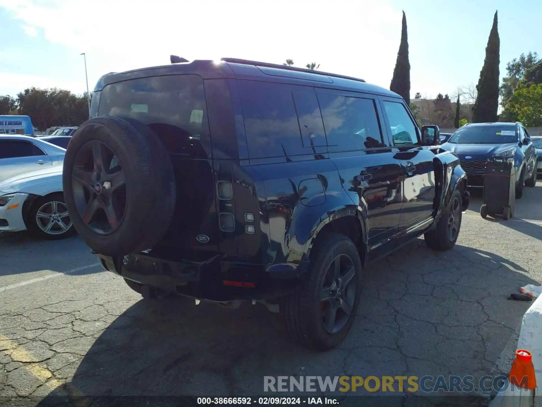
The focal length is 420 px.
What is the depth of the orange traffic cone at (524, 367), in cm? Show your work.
Endpoints: (522, 349), (522, 388)
True size ≈ 18.9 cm
Size in the image = 388 − 349 = 39 px
Distance from the camera = focal length × true size ÷ size in the image = 420 × 18.9 ÷ 39 = 203.5 cm
